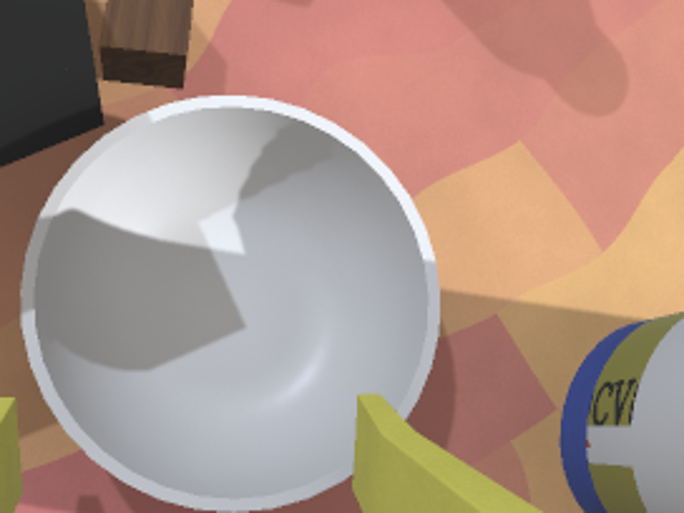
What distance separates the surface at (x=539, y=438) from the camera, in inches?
8.5 in
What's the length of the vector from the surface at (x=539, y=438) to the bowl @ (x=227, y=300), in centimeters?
9.6 cm
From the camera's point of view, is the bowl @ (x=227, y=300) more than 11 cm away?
yes
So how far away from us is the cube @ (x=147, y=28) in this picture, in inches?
7.4 in
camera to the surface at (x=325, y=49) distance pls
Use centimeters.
22.3 cm
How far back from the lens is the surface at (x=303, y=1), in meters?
0.225 m
